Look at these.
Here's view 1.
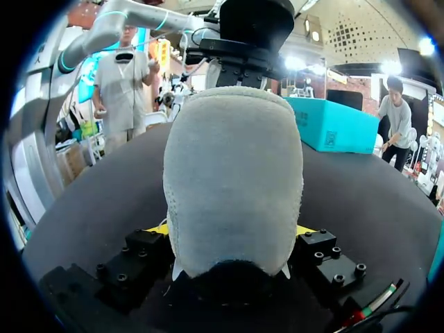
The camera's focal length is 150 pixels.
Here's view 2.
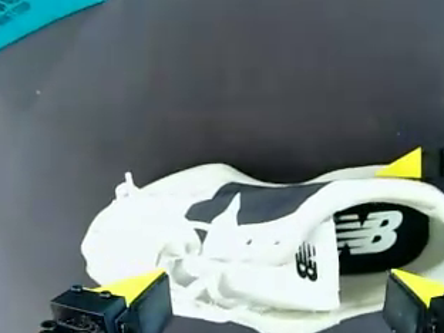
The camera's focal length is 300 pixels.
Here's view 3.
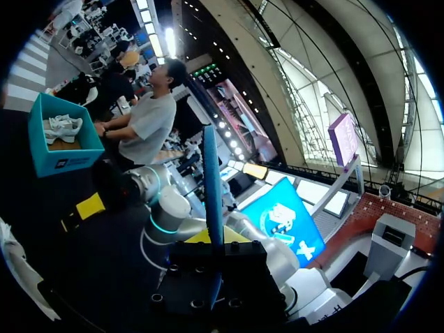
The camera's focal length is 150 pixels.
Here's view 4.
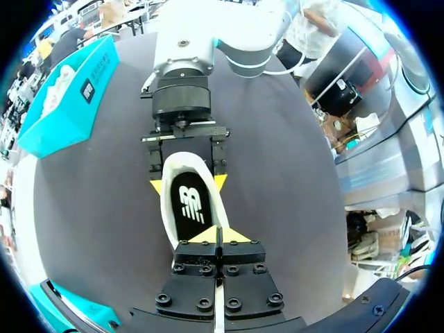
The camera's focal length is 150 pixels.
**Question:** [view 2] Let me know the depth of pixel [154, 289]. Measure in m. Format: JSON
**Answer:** {"estimate_m": 0.102}

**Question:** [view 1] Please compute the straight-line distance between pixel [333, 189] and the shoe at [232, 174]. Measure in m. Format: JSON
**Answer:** {"estimate_m": 0.218}

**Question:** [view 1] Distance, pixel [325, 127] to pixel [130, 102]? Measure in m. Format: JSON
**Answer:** {"estimate_m": 1.086}

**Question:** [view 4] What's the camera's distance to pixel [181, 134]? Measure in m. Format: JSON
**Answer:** {"estimate_m": 0.195}

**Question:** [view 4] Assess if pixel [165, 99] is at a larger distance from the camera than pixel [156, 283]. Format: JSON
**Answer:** {"estimate": false}

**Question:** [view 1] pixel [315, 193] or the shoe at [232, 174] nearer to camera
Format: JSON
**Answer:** {"estimate": "shoe at [232, 174]"}

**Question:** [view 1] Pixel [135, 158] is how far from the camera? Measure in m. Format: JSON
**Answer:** {"estimate_m": 0.316}

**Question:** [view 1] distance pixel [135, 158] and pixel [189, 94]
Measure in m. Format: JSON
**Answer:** {"estimate_m": 2.799}

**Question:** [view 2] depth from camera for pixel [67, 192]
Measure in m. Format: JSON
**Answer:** {"estimate_m": 0.298}

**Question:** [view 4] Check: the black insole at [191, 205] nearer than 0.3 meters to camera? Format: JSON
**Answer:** {"estimate": true}

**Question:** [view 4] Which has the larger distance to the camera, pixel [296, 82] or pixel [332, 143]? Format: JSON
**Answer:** {"estimate": "pixel [296, 82]"}

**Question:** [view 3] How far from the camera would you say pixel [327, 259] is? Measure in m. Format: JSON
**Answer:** {"estimate_m": 1.385}

